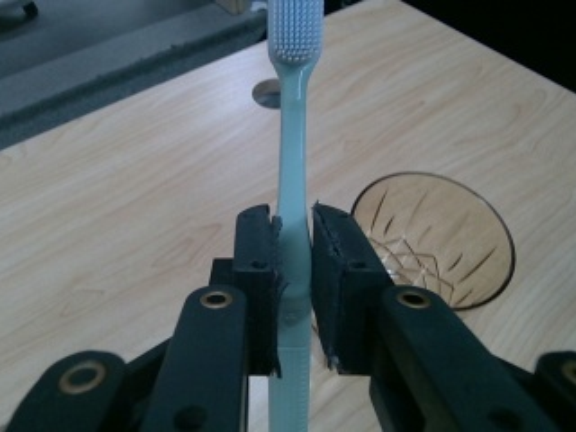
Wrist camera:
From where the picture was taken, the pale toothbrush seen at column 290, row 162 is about 0.11 meters away.
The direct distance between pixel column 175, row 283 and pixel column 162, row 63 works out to 1.46 meters.
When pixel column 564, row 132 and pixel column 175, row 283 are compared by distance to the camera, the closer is pixel column 175, row 283.
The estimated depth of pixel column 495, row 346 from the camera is 0.27 meters.
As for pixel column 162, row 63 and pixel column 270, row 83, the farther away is pixel column 162, row 63.
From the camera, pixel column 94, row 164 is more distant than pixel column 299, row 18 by 0.24 meters.
